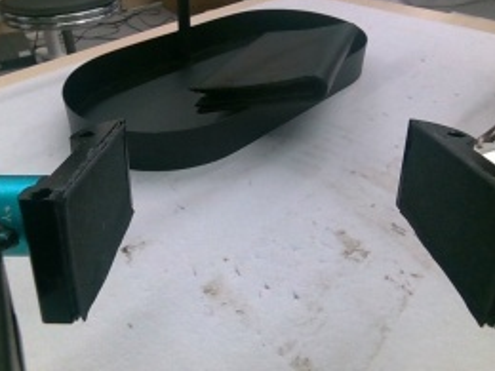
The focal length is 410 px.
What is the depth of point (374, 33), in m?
0.49
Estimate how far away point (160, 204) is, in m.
0.24
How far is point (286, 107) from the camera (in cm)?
30.8
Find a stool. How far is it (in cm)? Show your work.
Position in the image: (56, 6)
Edge pixels: (19, 28), (118, 1)
Size in pixels = √((118 - 19)² + (28 - 1)²) = 103 px
Real size ≈ 25.8 cm
Distance = focal length × real size / size in pixels = 410 × 25.8 / 103 = 102.7 cm
